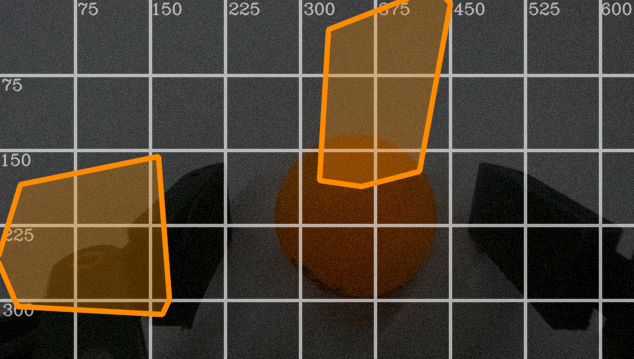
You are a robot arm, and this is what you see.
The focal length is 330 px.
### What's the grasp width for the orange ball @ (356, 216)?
Roughly 0.038 meters

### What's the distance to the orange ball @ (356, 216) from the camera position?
Roughly 0.068 meters

